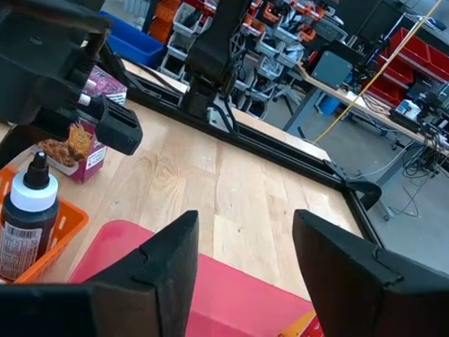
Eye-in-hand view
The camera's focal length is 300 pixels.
If every pixel's y were replaced by height minus y, which side would the pink-purple Raisin Bran carton @ (76, 154) land on, right or left?
left

To move the dark bottle @ (30, 205) farther from the middle of the picture, which way would it have to go, left or right?
left

Suppose a robot drags the dark bottle @ (30, 205) a little to the left. Relative to the image, is that toward the centre or away from the centre?
away from the centre

